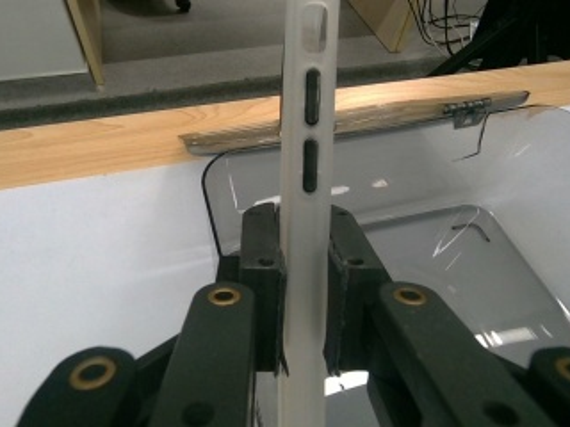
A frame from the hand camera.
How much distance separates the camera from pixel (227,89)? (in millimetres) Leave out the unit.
1371

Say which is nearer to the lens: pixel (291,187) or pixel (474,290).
pixel (291,187)

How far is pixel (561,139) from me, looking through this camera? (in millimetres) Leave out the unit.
252

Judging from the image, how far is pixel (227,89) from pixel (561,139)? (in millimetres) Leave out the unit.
1247

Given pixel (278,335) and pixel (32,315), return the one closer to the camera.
pixel (278,335)

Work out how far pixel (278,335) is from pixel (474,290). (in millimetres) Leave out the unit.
237

